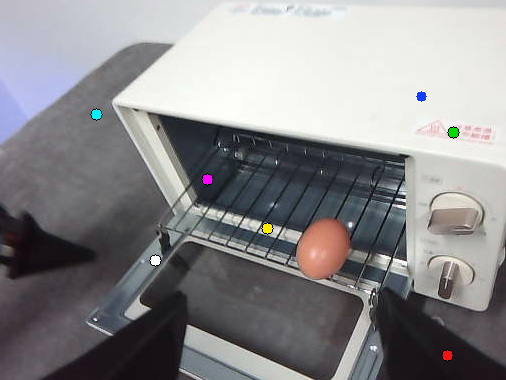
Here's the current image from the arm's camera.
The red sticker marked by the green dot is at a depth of 30.4cm.
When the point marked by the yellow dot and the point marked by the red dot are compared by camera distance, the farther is the point marked by the yellow dot.
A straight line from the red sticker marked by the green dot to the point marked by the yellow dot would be 23.6cm long.
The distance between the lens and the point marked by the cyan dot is 84.1cm.
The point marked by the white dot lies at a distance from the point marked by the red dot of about 50.5cm.
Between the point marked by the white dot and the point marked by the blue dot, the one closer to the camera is the point marked by the blue dot.
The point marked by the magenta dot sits 55.7cm from the camera.
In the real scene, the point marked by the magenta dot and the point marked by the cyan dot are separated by 38.5cm, point to point.
